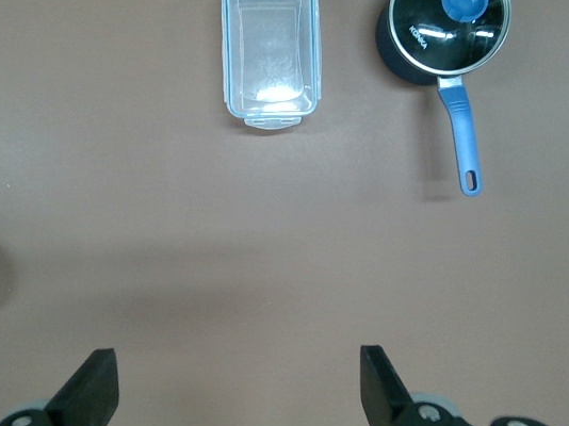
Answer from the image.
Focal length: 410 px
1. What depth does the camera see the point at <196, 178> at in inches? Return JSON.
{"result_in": 26}
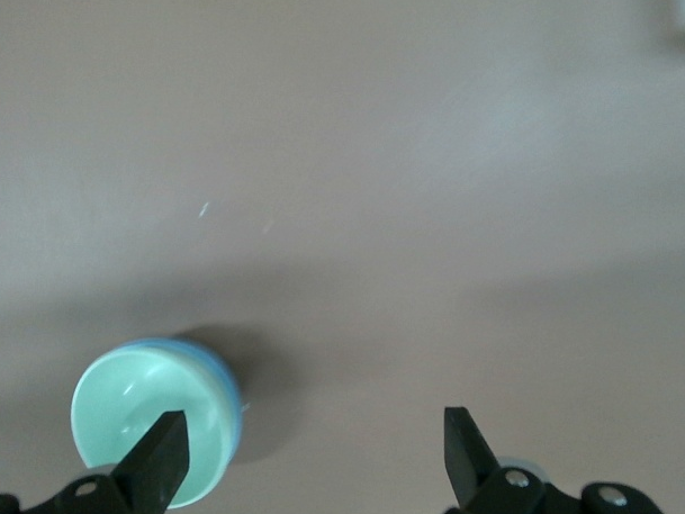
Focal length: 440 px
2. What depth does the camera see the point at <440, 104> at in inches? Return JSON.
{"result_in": 14}
